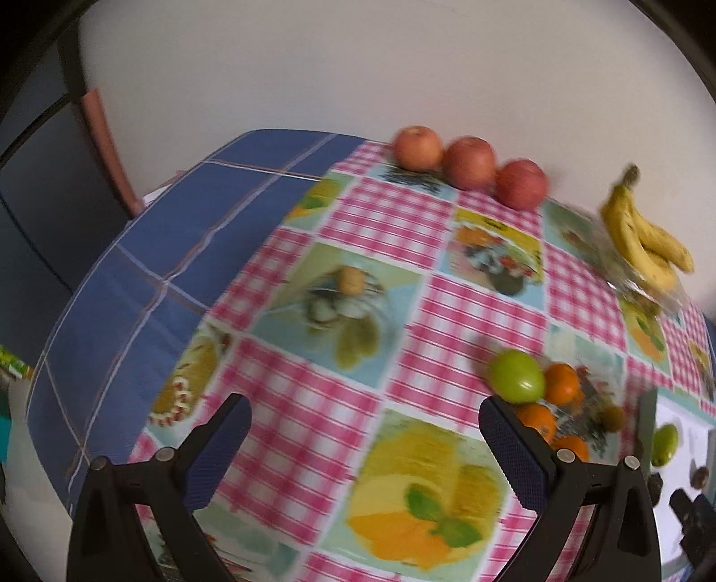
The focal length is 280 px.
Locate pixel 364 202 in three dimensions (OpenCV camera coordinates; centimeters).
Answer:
(0.2, -12.9, 29.6)

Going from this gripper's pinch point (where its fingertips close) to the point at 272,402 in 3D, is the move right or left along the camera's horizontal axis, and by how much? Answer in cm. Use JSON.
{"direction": "left", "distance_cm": 6.6}

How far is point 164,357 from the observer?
0.201 metres

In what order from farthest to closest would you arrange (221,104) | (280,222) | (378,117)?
(221,104) → (378,117) → (280,222)

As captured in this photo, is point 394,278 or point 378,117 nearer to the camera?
point 394,278

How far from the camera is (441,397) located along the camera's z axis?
0.625 feet

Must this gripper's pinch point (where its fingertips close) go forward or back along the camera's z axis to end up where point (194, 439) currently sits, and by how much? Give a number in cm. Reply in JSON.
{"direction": "back", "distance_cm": 6.1}

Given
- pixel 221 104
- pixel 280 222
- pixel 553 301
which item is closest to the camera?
pixel 553 301

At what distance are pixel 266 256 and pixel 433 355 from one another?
18.3cm

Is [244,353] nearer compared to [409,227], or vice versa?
[244,353]

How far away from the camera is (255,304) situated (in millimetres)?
230

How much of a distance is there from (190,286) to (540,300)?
35.2 cm

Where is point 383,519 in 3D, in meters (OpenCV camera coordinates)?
(0.014, 0.136, 0.146)

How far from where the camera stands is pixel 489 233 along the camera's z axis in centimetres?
27.6

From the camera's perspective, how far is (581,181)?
290 millimetres

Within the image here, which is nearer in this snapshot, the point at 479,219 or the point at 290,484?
the point at 290,484

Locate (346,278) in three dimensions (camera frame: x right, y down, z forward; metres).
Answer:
(-0.013, -0.030, 0.221)

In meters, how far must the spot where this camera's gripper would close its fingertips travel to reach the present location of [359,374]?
0.070

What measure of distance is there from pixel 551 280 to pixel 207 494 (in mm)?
323

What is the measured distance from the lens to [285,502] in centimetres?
15.0

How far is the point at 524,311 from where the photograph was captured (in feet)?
0.738

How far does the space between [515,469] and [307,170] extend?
15.64 inches

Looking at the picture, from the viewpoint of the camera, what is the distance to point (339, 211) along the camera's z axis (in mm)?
288

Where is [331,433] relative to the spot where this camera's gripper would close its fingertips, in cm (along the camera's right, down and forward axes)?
(-2.1, 4.7, 4.6)

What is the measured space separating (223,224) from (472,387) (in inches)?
12.37

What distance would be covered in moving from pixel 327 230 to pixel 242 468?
0.232m

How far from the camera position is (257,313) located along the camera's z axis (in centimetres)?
22.5
